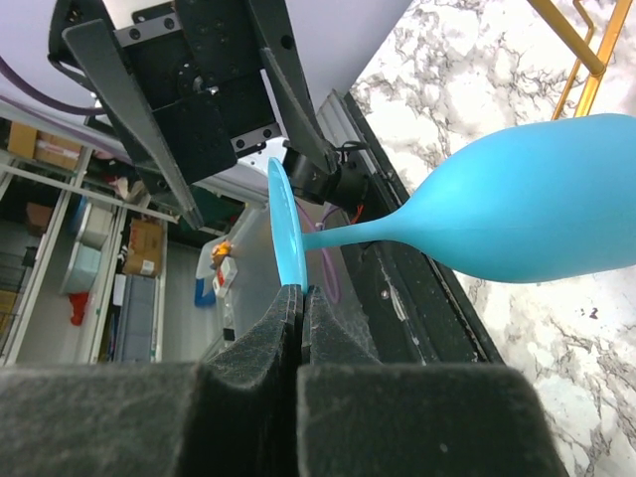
depth excess of the point at <37, 197> over the point at <511, 161> (centimetres):
221.6
camera depth of the point at <269, 31> (centimetres):
21.7
which farther the point at <12, 175> vs the point at <476, 211>:
point at <12, 175>
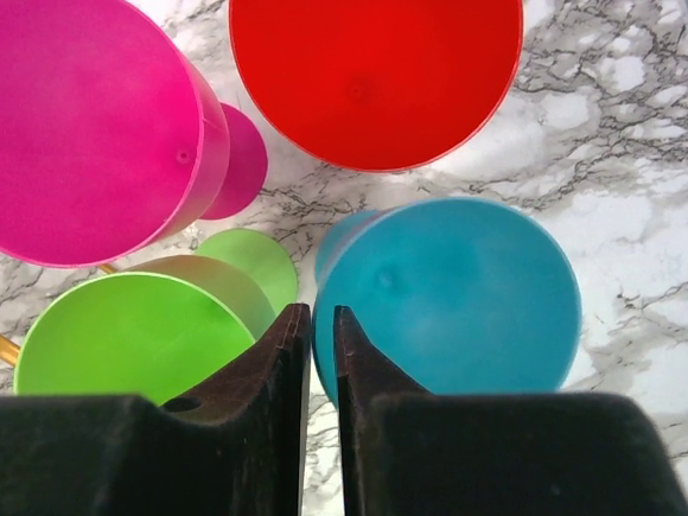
depth excess of the point at <155, 161> over the point at <558, 377> (centimetres):
7.1
camera depth of the point at <182, 378> (centimetres):
22.2
which farther the point at <520, 344> vs the point at <596, 176>:
point at <596, 176>
